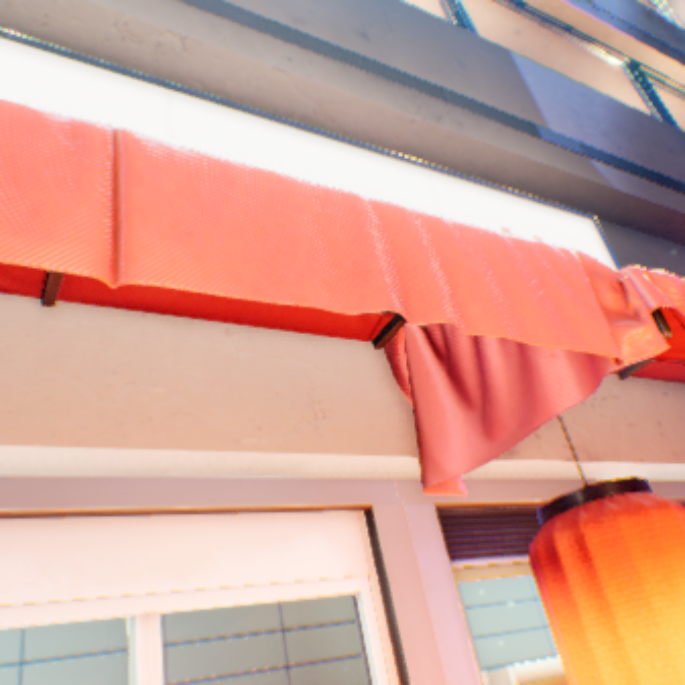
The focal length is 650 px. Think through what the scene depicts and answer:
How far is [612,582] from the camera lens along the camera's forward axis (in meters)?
1.55

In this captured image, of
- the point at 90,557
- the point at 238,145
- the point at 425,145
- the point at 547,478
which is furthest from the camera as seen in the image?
the point at 425,145

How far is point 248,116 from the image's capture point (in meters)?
3.36

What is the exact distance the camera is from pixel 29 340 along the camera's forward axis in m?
1.89

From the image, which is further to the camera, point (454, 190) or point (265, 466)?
point (454, 190)

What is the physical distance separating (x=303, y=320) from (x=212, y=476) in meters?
0.65

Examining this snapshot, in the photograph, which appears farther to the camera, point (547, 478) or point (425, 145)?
point (425, 145)

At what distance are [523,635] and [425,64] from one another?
13.0 feet

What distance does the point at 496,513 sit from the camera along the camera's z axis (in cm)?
262

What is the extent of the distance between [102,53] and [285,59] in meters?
0.89

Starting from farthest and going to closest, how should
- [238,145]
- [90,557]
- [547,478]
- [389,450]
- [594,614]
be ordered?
1. [238,145]
2. [547,478]
3. [389,450]
4. [90,557]
5. [594,614]

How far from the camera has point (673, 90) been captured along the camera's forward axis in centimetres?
780

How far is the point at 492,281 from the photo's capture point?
4.65ft

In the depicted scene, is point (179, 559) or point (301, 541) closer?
point (179, 559)

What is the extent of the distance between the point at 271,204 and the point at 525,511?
78.1 inches

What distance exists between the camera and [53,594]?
173cm

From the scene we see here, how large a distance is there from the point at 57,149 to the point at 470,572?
2027mm

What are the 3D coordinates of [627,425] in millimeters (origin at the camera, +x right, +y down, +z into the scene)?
(1364, 398, 3079)

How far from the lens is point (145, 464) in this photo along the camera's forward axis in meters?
1.96

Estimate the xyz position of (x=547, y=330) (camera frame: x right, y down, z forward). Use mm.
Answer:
(448, -27, 1403)

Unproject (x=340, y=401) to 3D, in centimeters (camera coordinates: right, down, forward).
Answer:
(0, 21, 231)

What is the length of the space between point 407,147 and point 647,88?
183 inches

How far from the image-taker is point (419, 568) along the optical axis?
87.9 inches
